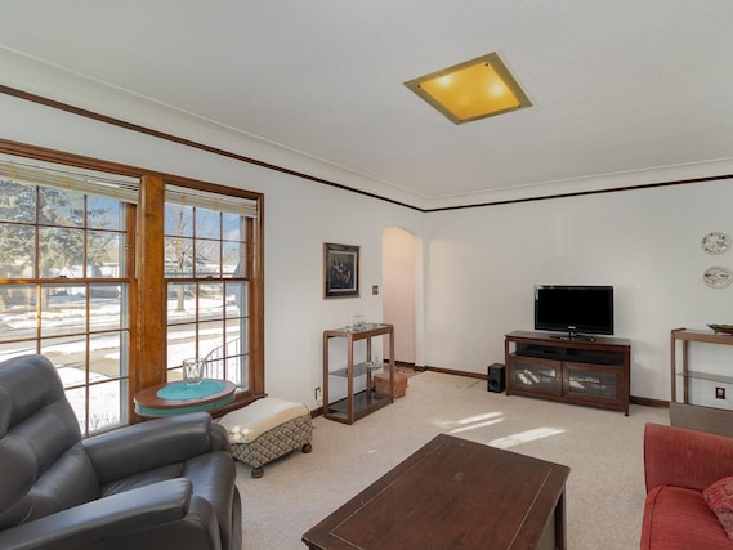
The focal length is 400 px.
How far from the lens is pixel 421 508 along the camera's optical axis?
1.67 m

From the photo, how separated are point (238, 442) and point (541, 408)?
3.14 metres

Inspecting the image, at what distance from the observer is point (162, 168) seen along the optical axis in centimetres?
288

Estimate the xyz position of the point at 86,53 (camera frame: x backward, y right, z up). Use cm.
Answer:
(-211, -145, 115)

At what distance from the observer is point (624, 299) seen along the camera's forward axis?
4.49 meters

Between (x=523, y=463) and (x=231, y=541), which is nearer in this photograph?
(x=231, y=541)

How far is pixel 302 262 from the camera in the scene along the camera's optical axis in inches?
156

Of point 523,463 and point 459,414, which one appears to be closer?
point 523,463

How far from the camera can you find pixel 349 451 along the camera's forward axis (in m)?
3.25

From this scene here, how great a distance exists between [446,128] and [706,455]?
2537 mm

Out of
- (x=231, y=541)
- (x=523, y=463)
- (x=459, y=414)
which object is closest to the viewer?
(x=231, y=541)

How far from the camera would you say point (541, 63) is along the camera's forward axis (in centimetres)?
217

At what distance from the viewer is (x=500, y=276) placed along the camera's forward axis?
533 cm

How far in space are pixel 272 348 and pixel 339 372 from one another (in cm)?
95

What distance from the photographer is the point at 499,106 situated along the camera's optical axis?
2695 millimetres

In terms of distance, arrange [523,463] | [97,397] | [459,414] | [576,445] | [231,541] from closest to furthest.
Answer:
[231,541] → [523,463] → [97,397] → [576,445] → [459,414]

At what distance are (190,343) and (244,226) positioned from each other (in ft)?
3.52

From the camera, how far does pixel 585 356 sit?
4416 mm

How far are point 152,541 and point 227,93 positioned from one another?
238cm

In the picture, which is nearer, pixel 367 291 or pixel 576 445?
pixel 576 445

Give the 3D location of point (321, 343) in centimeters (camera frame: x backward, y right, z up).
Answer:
(-418, -47, -71)

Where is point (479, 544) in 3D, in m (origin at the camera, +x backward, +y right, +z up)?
(-1.45, 0.41, -0.98)

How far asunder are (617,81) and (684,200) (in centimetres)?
264
